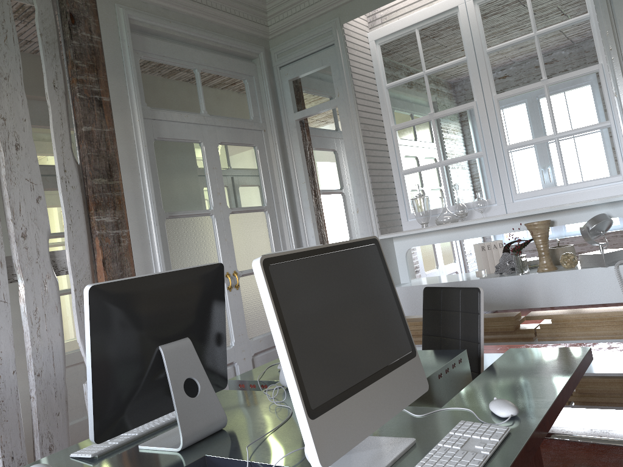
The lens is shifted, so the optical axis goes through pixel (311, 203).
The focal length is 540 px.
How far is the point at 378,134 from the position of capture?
3776 mm

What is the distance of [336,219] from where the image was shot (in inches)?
175

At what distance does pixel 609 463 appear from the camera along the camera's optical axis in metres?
2.48

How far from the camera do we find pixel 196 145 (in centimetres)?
336

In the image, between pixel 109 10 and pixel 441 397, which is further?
pixel 109 10

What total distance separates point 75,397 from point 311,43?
10.2 feet

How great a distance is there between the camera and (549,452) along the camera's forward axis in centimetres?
270

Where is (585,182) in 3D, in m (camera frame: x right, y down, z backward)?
(1.59, -0.12, -3.12)

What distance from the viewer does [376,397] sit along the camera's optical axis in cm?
120

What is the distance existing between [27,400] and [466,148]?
338 centimetres

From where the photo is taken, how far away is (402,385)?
4.24 ft

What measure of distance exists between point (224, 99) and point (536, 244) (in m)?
2.16

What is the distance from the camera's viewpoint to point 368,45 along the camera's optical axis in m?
3.91

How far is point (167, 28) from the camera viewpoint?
3.25 m

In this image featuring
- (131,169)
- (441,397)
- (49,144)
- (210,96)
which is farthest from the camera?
(49,144)

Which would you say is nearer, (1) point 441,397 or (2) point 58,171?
(1) point 441,397

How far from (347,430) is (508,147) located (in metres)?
2.68

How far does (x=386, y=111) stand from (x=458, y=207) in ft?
2.98

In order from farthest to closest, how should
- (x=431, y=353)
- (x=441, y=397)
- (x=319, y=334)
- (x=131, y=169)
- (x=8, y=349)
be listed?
(x=131, y=169)
(x=8, y=349)
(x=431, y=353)
(x=441, y=397)
(x=319, y=334)

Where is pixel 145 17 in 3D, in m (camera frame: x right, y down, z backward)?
(-0.96, -1.07, -3.11)

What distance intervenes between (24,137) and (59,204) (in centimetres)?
277

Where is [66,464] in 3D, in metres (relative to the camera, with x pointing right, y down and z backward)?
(-0.68, 0.73, -1.50)

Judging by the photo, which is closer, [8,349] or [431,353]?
[431,353]
